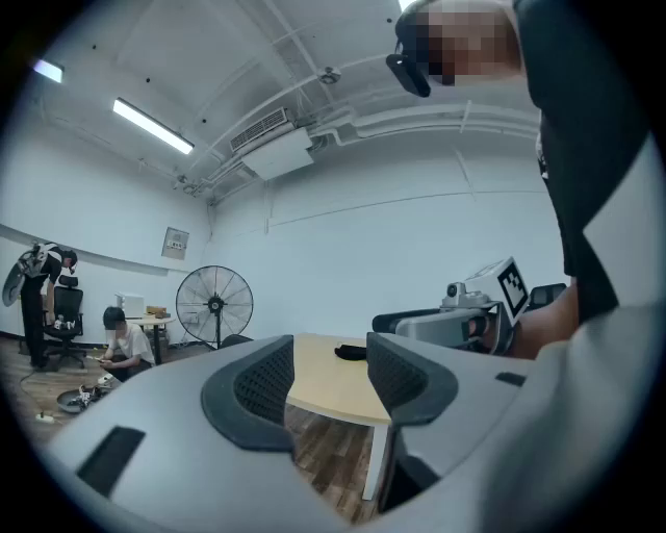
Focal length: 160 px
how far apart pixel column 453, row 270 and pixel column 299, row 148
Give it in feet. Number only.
7
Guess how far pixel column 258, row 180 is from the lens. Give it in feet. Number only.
8
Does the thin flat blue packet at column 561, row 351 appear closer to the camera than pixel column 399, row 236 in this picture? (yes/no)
not visible
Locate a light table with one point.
column 334, row 378
